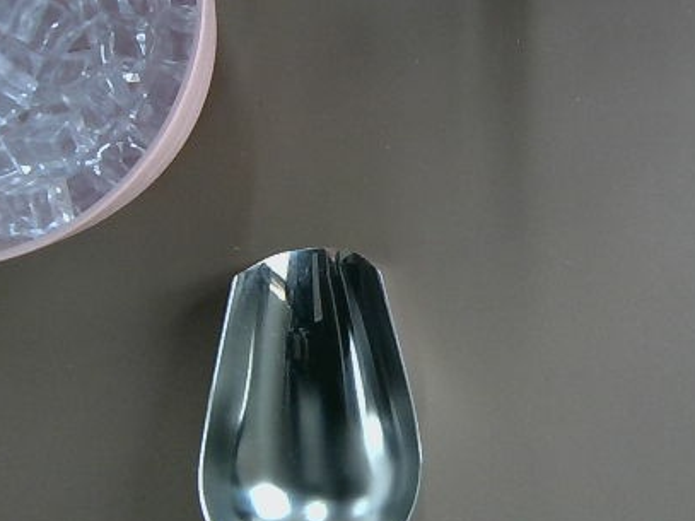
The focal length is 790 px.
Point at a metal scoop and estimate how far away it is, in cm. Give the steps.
Location: (311, 460)
Endpoints: (206, 424), (421, 451)
Size in pixels = √((421 − 206)² + (451 − 424)²) = 217 px
True size ≈ 9.6 cm
Distance from the camera = focal length × true size ÷ size in pixels = 790 × 9.6 ÷ 217 = 34.9 cm
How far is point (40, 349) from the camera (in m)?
0.39
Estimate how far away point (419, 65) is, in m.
0.39
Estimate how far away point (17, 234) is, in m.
0.32
